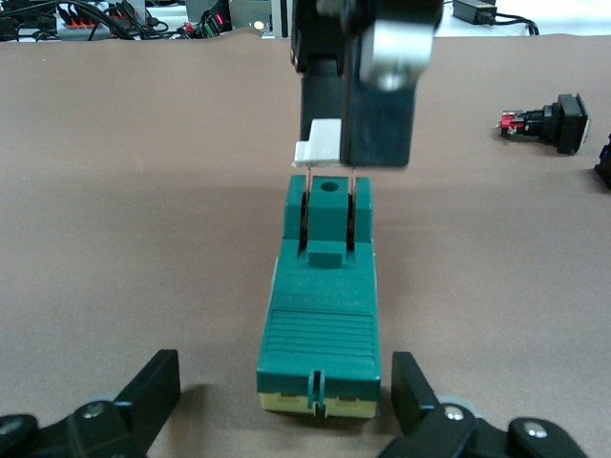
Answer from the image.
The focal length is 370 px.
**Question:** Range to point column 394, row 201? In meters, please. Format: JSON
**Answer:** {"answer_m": 0.253}

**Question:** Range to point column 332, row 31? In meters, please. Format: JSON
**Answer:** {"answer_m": 0.183}

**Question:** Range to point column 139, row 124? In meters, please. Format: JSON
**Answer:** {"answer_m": 0.359}

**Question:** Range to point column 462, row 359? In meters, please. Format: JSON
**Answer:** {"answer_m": 0.160}

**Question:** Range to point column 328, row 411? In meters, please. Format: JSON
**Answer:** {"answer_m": 0.135}

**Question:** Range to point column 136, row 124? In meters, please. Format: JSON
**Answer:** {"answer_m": 0.359}

